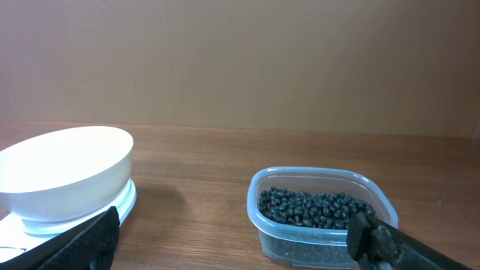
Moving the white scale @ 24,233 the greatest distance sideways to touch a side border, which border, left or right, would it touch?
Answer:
right
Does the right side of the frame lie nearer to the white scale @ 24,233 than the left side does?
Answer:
no
